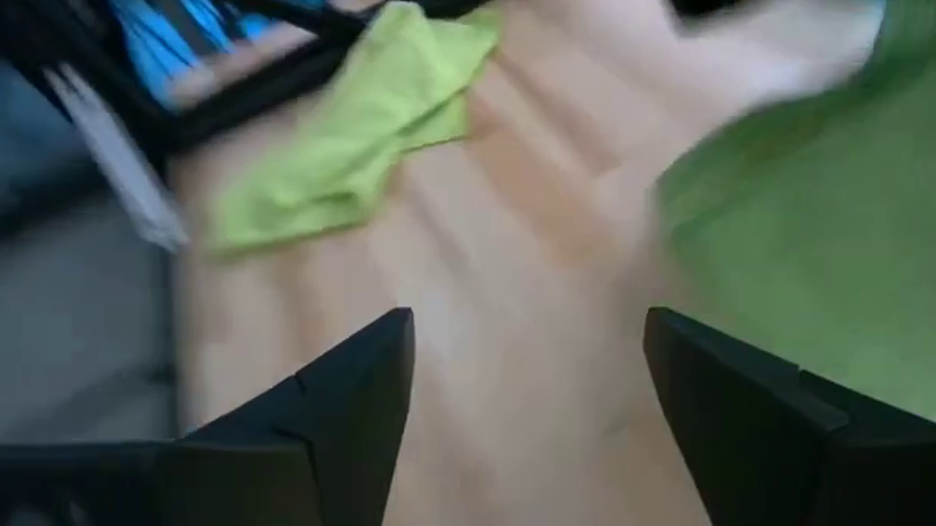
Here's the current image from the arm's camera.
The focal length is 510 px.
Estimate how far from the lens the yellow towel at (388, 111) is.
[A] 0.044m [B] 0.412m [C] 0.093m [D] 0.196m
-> B
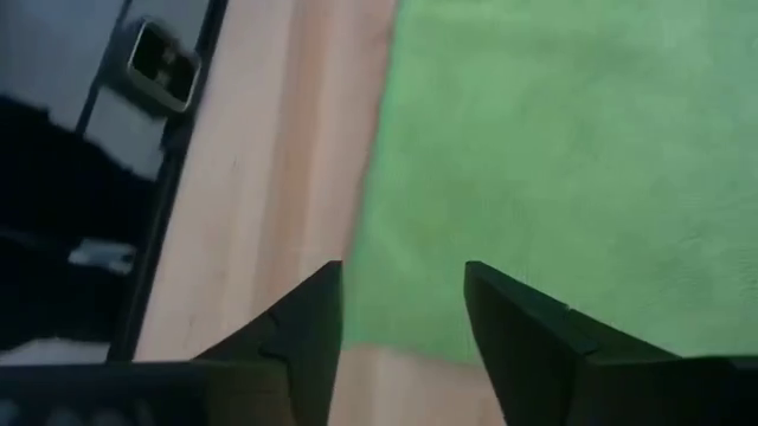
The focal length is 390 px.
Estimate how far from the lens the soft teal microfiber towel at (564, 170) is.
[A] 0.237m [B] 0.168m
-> B
